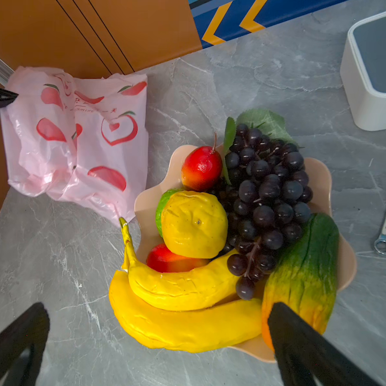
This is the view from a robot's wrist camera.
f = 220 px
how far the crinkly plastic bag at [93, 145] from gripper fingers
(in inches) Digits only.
13.1
